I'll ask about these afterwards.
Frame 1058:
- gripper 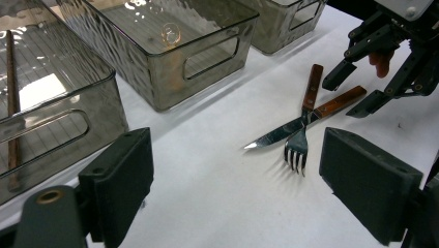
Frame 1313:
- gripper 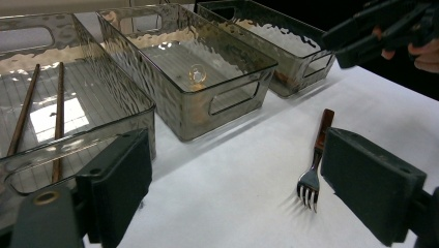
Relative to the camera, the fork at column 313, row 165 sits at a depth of 0.27 meters.
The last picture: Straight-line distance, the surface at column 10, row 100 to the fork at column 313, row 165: 0.39 meters.
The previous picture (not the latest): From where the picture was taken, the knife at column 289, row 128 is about 0.25 meters away.
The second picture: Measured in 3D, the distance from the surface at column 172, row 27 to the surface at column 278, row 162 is 0.35 meters.
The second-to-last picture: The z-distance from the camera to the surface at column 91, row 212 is 0.06 meters.
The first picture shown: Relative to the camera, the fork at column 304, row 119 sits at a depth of 0.26 meters.
